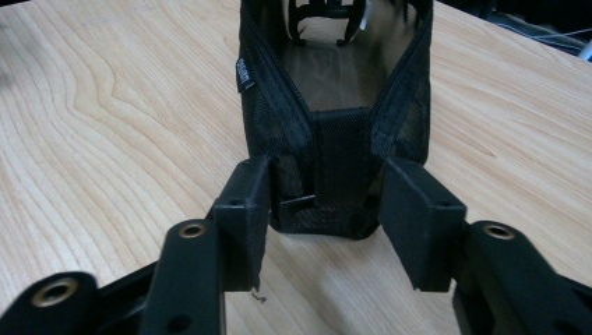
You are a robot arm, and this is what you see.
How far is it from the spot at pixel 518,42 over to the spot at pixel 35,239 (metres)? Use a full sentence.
The direct distance between the spot at pixel 518,42 and the spot at pixel 35,239 works out to 0.417 m.
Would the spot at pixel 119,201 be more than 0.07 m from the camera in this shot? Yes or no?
yes
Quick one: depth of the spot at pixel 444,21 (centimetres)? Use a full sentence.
Along the camera's viewing axis, the spot at pixel 444,21 is 32.4 cm out.
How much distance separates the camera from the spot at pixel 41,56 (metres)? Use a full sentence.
The spot at pixel 41,56 lies at roughly 0.248 m from the camera.
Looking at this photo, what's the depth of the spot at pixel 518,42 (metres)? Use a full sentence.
The spot at pixel 518,42 has a depth from the camera of 0.302 m.
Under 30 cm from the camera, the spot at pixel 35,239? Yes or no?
yes
